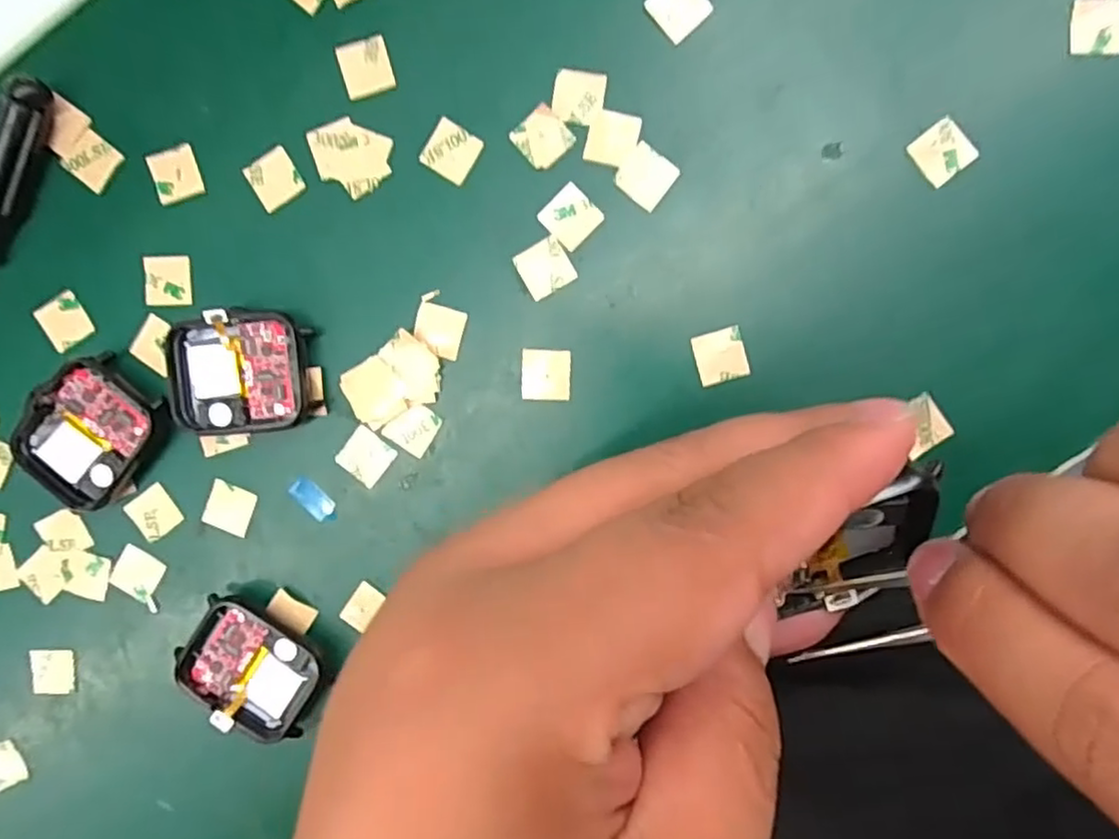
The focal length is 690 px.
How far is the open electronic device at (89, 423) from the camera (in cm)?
22.4
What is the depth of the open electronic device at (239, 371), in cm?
22.0
